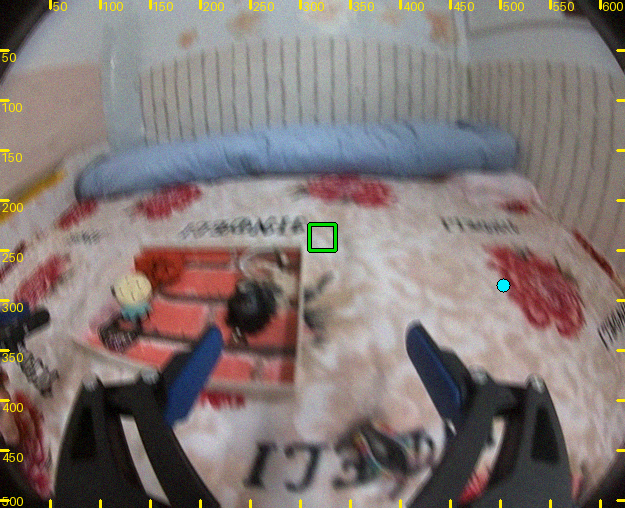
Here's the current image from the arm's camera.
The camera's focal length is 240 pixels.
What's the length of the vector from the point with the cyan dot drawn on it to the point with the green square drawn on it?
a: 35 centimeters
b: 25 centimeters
a
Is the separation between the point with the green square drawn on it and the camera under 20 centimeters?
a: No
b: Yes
a
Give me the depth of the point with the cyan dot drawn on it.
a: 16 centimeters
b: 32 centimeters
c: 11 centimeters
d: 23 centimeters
b
